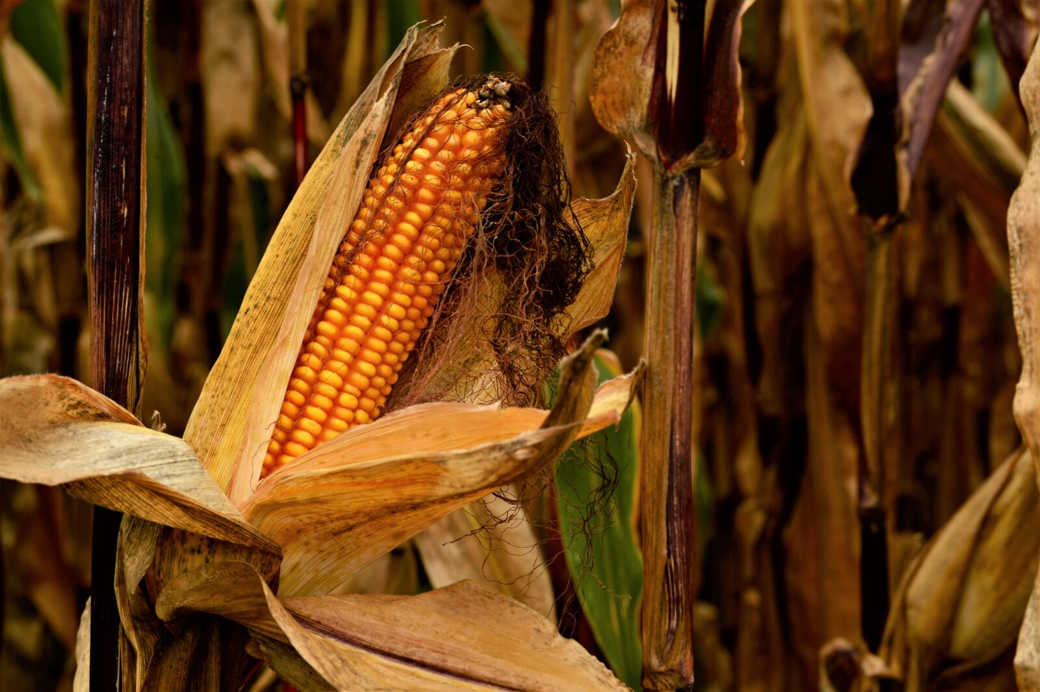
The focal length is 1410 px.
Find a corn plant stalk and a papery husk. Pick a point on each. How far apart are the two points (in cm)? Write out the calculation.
Corn plant stalk: at (670, 430), depth ≈ 53.6 cm
Papery husk: at (301, 271), depth ≈ 53.7 cm
Offset in the image plane ≈ 15.3 cm
Depth offset = 53.7 - 53.6 = 0.1 cm
Total distance = sqrt(offset in the image plane^2 + depth offset^2) = sqrt(15.3^2 + 0.1^2) = 15.3 cm
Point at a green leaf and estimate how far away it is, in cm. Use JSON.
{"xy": [606, 536], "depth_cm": 67.3}
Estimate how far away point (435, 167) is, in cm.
54.5
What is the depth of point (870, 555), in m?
0.78
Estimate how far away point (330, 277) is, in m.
0.55
